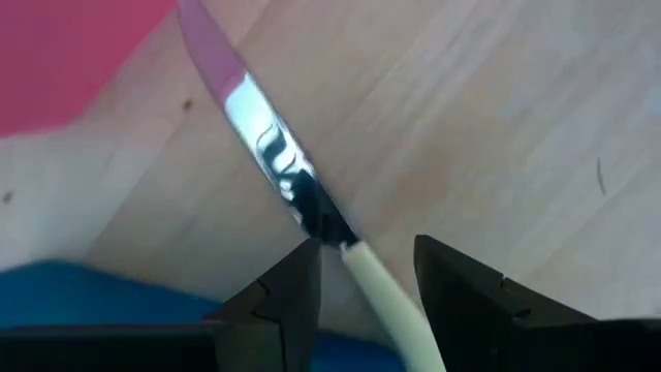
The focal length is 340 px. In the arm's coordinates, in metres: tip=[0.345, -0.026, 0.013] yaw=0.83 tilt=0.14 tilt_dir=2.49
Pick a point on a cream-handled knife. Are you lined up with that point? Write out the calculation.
Cream-handled knife: pixel (377, 295)
Where the gripper would land: (360, 229)
Error right in the picture: about 0.007 m
Error up in the picture: about -0.025 m
Picture right, in the arm's axes = (cos(yaw), sin(yaw)) = (cos(0.83), sin(0.83)) = (0.675, 0.738)
Picture up, in the arm's axes = (-sin(yaw), cos(yaw)) = (-0.738, 0.675)
Move = error right * picture right + error up * picture up = 0.007 * (0.675, 0.738) + (-0.025) * (-0.738, 0.675) = (0.023, -0.012) m
New position = tip + move = (0.345, -0.026) + (0.023, -0.012) = (0.368, -0.038) m
Distance to move = sqrt(0.023^2 + (-0.012)^2) = 0.026 m
Lined up (within 0.02 m)? 0.026 >= 0.02, so no
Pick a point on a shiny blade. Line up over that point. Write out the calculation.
Shiny blade: pixel (258, 134)
Where the gripper would land: (360, 229)
Error right in the picture: about -0.037 m
Error up in the picture: about 0.035 m
Picture right, in the arm's axes = (cos(yaw), sin(yaw)) = (cos(0.83), sin(0.83)) = (0.675, 0.738)
Picture up, in the arm's axes = (-sin(yaw), cos(yaw)) = (-0.738, 0.675)
Move = error right * picture right + error up * picture up = -0.037 * (0.675, 0.738) + 0.035 * (-0.738, 0.675) = (-0.051, -0.004) m
New position = tip + move = (0.345, -0.026) + (-0.051, -0.004) = (0.294, -0.030) m
Distance to move = sqrt((-0.051)^2 + (-0.004)^2) = 0.051 m
Already lined up (within 0.02 m)? 0.051 >= 0.02, so no
